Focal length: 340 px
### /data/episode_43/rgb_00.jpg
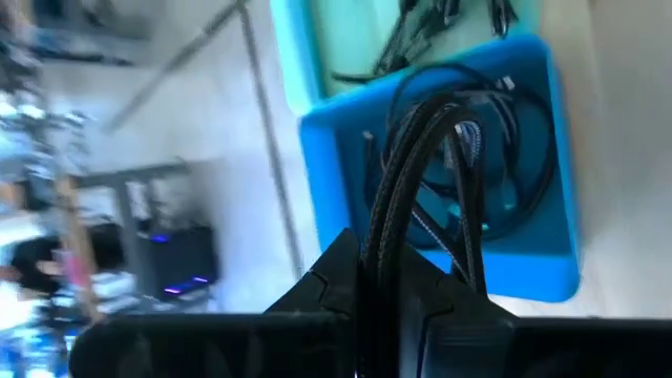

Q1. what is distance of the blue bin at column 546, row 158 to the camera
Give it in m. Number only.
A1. 0.3

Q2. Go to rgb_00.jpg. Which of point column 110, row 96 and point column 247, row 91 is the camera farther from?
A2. point column 110, row 96

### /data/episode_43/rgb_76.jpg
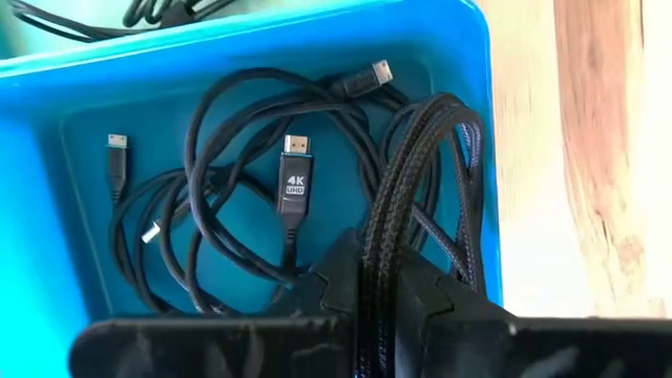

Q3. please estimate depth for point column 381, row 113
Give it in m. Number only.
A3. 0.2

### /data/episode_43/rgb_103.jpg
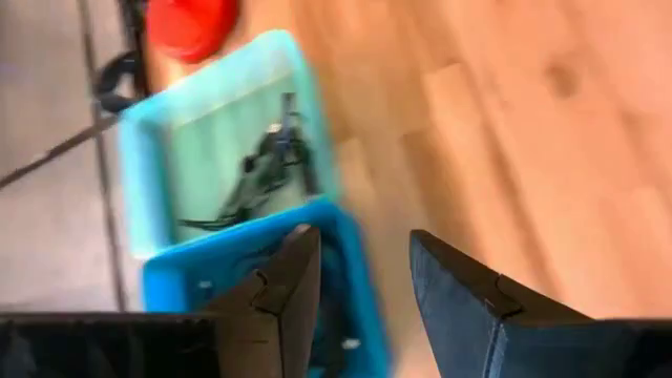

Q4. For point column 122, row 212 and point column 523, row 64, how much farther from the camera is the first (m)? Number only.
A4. 1.5

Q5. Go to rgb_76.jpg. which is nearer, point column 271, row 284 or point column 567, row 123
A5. point column 567, row 123

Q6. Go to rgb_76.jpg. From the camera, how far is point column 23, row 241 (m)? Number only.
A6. 0.2

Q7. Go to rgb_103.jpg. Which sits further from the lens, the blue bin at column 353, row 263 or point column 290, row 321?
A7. blue bin at column 353, row 263

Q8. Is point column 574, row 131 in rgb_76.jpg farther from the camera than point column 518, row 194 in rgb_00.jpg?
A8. no

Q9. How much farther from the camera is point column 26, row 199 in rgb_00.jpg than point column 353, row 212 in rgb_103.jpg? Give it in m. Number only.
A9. 2.8

